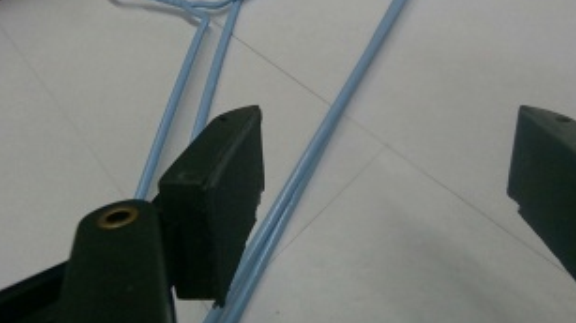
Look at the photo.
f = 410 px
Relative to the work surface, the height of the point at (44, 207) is 0.0 centimetres.
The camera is 15.0 centimetres above the work surface.
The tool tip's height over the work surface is 5.4 centimetres.
